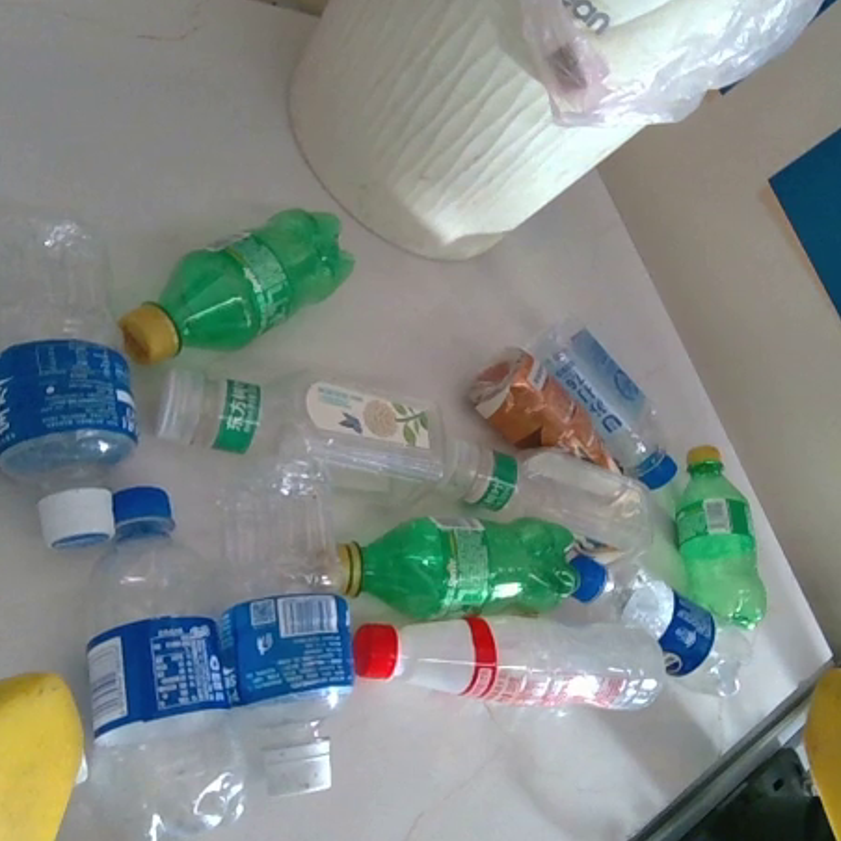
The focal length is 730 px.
fingertips to the blue label at x=153, y=667 along approach axis (cm): 16.3
end effector lateral offset to the green bottle at x=235, y=289 (cm): left 11.2
side offset the blue label at x=153, y=667 (cm): left 11.8
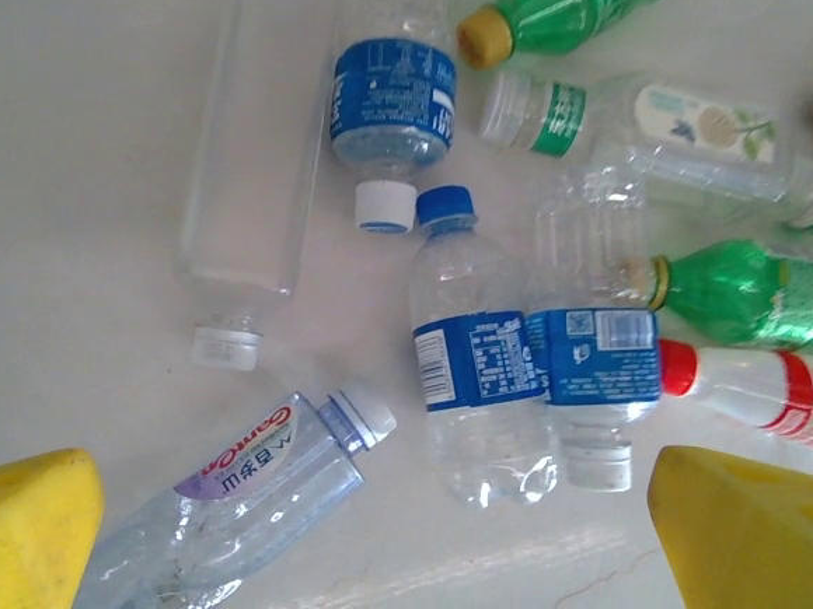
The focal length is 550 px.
fingertips to the blue label at x=474, y=357 along approach axis (cm): 14.1
end effector lateral offset to the blue label at x=474, y=357 (cm): right 4.7
side offset the red-lettered bottle at x=761, y=388 (cm): right 21.1
